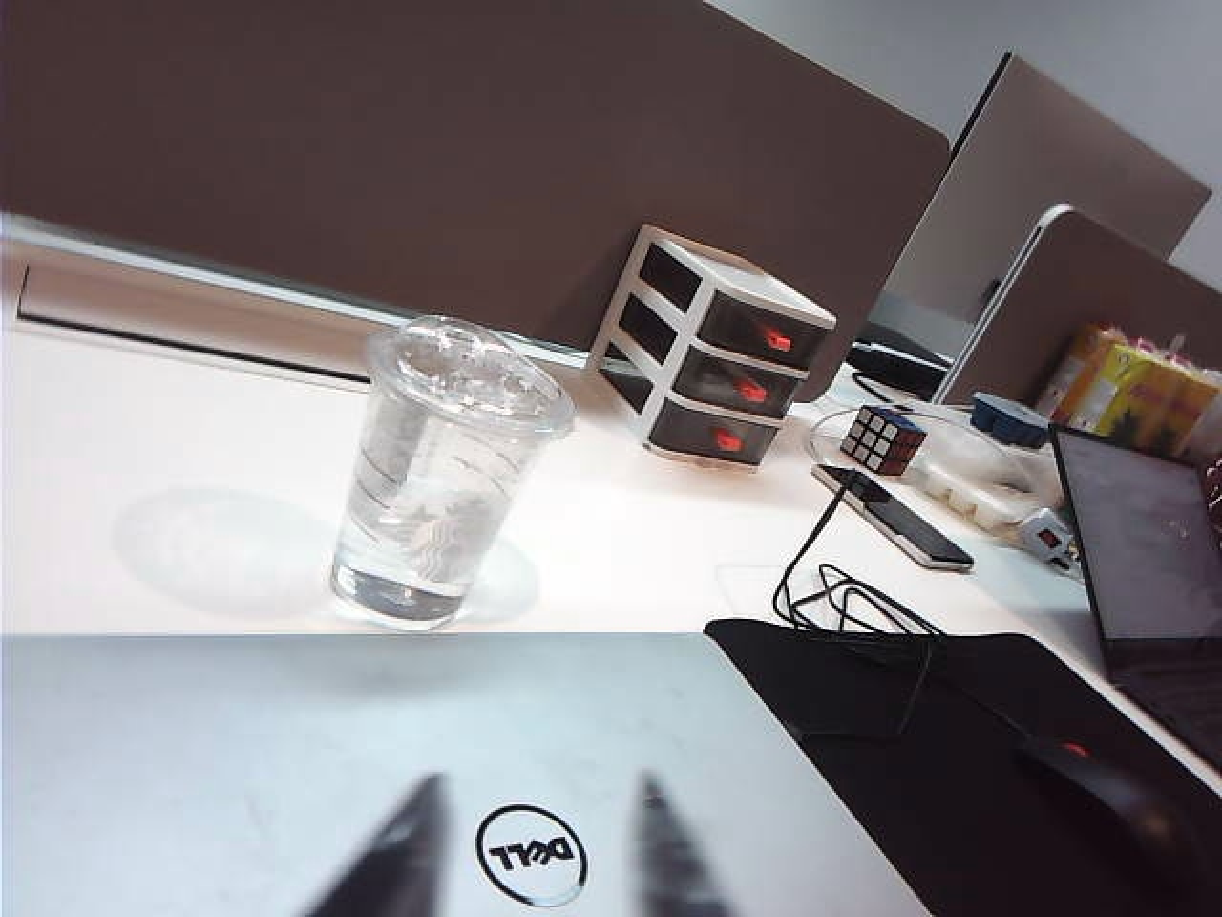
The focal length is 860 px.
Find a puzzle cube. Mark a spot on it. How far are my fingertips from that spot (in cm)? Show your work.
Where the fingertips would meet: pixel (542, 808), depth ≈ 9.5 cm
Puzzle cube: pixel (884, 440), depth ≈ 94.9 cm
Ahead = object depth - fingertip depth = 94.9 - 9.5 = 85.4 cm
Right of the fingertips ≈ 29.1 cm
Down from the fingertips ≈ -6.0 cm
Distance = sqrt(ahead^2 + right^2 + down^2) = sqrt(85.4^2 + 29.1^2 + (-6.0)^2) = 90.4 cm
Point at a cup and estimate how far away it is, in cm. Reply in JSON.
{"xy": [461, 411], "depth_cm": 34.5}
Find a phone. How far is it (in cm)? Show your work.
Position in the image: (923, 543)
Opposite edges: (823, 464), (958, 570)
Span in the image = sqrt((958 - 823)^2 + (570 - 464)^2) = 172 px
True span ≈ 16.8 cm
Distance from the camera = focal length * true span / span in the image = 860 * 16.8 / 172 = 84.0 cm
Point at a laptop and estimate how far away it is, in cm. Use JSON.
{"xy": [1148, 539], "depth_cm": 80.0}
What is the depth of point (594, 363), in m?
0.827
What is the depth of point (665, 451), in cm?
74.2
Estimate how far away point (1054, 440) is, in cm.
75.7
